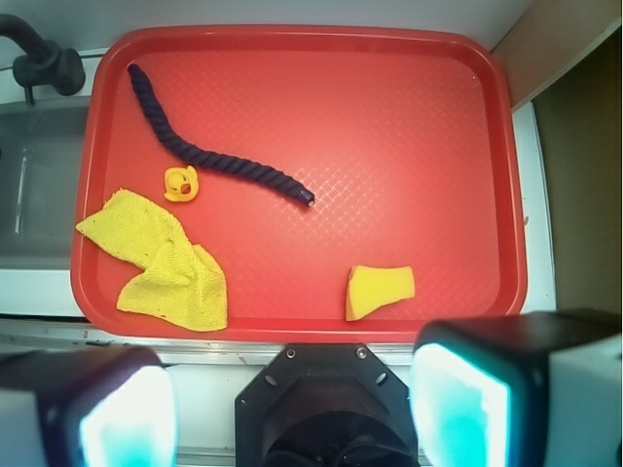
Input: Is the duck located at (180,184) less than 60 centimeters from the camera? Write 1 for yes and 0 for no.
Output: 1
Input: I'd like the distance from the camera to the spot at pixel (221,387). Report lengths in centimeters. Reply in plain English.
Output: Somewhere near 28.1 centimeters.
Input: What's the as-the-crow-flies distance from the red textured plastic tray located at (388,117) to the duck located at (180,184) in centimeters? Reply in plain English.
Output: Roughly 20.6 centimeters.
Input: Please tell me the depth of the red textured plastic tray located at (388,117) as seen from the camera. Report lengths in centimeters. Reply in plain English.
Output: Estimated at 30.7 centimeters.
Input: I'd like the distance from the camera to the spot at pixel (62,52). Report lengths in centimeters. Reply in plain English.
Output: I'd say 30.7 centimeters.
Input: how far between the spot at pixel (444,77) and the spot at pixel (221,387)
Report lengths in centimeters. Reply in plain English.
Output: Just about 36.7 centimeters.
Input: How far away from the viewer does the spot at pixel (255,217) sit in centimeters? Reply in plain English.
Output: Around 29.5 centimeters.
